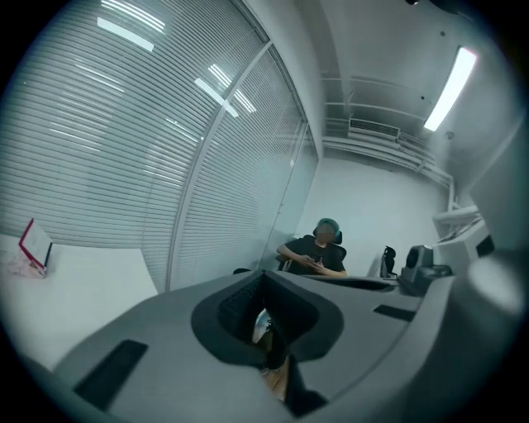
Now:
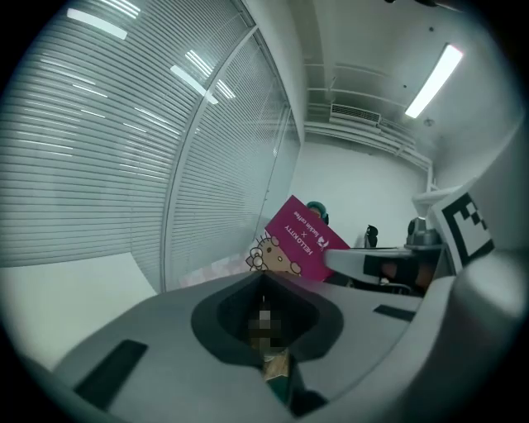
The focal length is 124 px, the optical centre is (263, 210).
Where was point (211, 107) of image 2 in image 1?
[228, 118]
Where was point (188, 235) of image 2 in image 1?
[197, 241]
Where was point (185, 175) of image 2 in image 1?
[199, 183]
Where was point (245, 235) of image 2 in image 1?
[256, 246]
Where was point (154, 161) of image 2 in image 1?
[172, 164]
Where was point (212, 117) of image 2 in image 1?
[229, 128]
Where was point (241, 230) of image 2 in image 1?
[252, 241]
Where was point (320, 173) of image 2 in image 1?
[337, 189]
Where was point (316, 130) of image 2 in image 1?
[335, 145]
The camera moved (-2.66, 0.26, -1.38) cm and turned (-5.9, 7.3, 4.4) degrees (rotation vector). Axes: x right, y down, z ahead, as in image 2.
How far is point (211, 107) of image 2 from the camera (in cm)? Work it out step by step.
In image 1: (228, 118)
Lens distortion: too large to triangulate
Depth by eye ≈ 50.8 cm
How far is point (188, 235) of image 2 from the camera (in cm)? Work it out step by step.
In image 1: (197, 241)
Lens distortion: too large to triangulate
Depth by eye ≈ 65.9 cm
